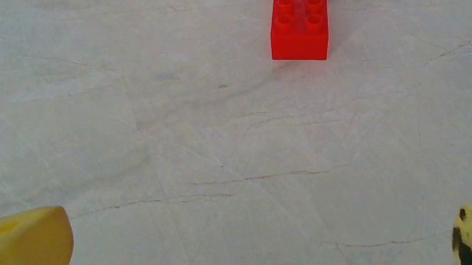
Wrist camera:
So if I just push forward from here, do I pass within 2 inches of the red brick located at (299,11)?
Answer: Yes.
gripper pushed 3.1 inches where it points... still short of the red brick located at (299,11)?
Answer: Yes.
